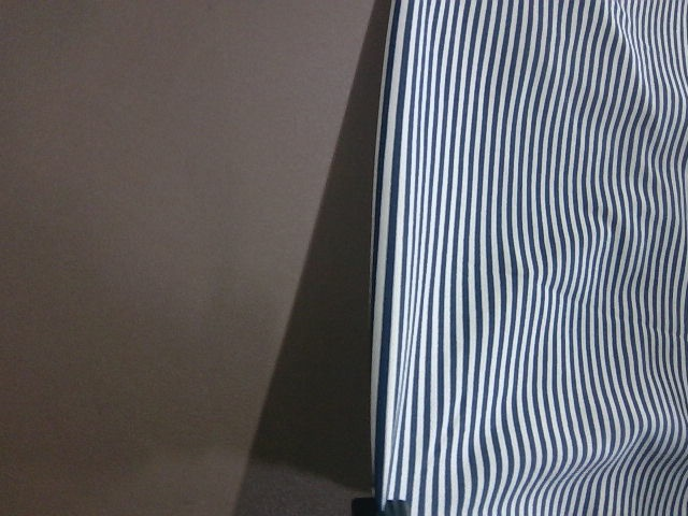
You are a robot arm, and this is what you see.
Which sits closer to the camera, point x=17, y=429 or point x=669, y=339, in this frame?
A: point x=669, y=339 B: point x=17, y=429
B
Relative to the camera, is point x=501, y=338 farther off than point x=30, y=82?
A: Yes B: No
A
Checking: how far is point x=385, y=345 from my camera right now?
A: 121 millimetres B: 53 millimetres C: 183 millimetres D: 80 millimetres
C
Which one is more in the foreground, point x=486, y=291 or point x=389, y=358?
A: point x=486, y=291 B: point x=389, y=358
B
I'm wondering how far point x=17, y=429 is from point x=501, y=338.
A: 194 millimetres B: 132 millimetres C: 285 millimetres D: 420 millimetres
A
